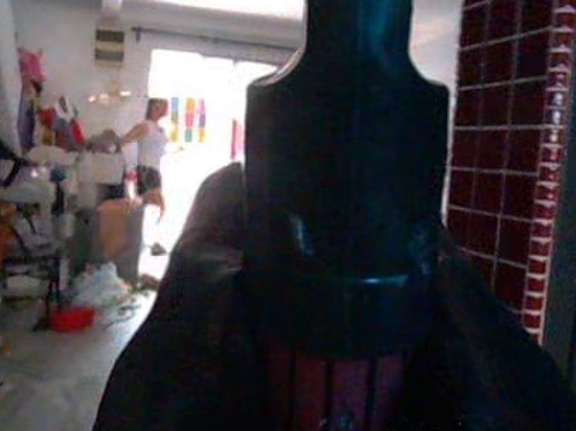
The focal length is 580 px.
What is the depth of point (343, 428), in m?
0.07
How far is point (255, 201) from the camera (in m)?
0.07
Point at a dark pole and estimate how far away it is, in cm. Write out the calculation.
Pixel: (316, 270)
Edge pixels: (248, 209), (438, 211)
Apparent size = √((438 - 248)² + (211 - 209)²) = 190 px
Real size ≈ 2.1 cm
Depth = focal length × real size / apparent size = 580 × 2.1 / 190 = 6.4 cm
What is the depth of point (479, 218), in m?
0.70
